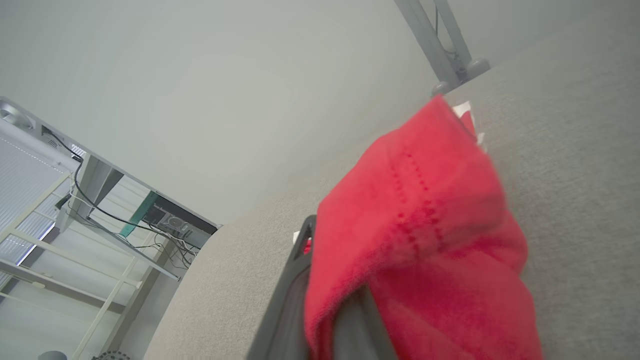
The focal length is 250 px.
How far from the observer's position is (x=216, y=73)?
22.17 inches

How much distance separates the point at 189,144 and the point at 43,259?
156.6 cm

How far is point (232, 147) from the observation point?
716 millimetres

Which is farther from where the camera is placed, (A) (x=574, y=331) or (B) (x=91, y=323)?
(B) (x=91, y=323)

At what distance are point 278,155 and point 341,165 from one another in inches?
15.35

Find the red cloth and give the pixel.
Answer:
(430, 199)

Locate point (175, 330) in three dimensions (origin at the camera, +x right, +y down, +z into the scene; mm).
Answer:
(-243, 259, 411)

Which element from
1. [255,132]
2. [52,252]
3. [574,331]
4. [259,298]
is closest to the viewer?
[574,331]

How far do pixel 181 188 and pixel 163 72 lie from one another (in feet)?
1.41

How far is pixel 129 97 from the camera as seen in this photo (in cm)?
61.9

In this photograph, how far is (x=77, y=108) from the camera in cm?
65.4

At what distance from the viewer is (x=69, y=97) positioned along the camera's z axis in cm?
62.9

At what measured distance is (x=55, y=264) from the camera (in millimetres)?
1433

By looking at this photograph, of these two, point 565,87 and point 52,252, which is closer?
point 565,87

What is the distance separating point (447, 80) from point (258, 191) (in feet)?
2.09

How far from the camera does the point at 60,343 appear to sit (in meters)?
1.33

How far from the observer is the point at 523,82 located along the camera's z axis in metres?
0.22

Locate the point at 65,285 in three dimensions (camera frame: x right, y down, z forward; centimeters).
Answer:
(-154.4, 65.0, 142.4)
